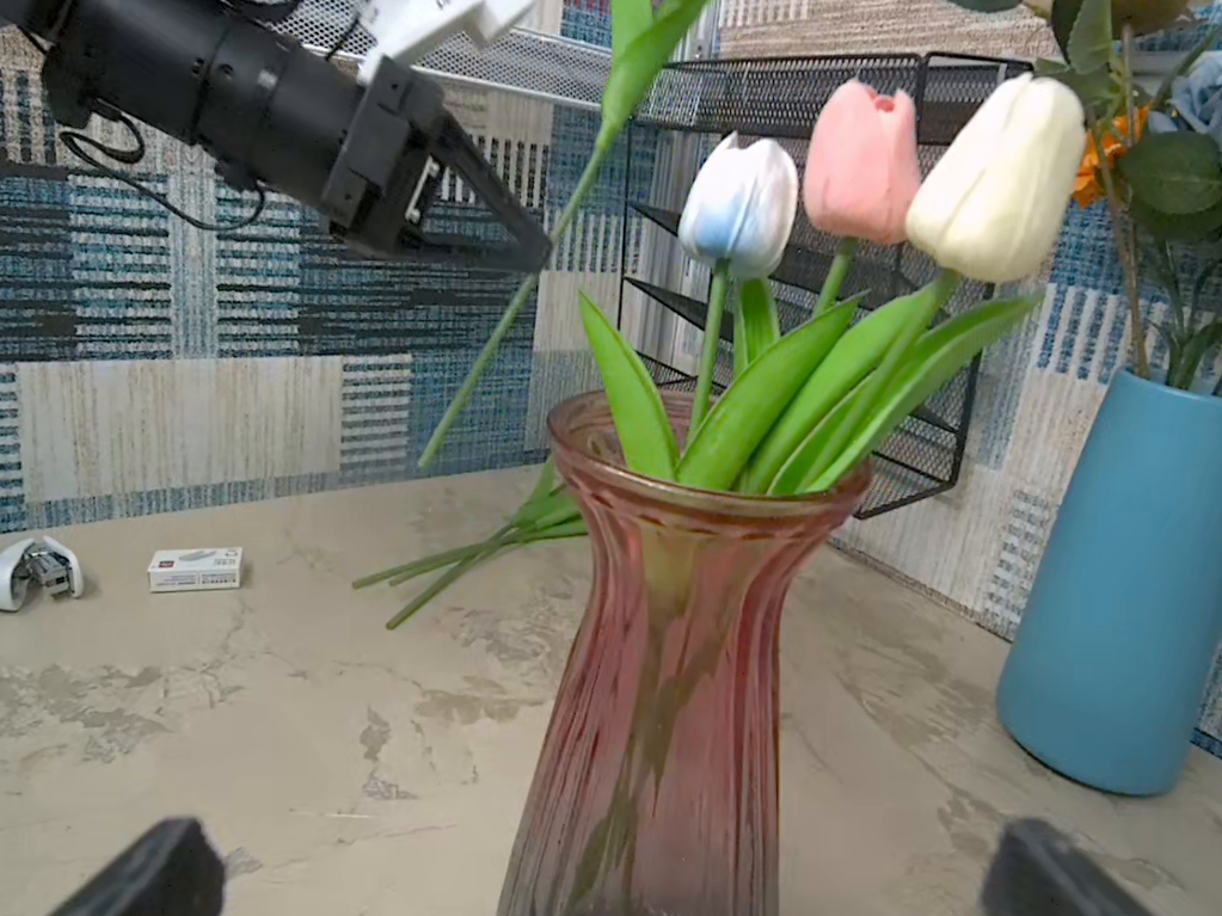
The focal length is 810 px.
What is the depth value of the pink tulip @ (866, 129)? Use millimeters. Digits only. 242
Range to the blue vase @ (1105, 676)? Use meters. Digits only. 0.44
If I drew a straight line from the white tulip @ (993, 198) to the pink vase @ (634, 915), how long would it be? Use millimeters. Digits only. 219
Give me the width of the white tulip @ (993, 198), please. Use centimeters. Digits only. 3
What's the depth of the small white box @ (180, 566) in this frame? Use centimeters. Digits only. 56
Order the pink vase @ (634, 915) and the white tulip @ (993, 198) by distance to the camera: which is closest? white tulip
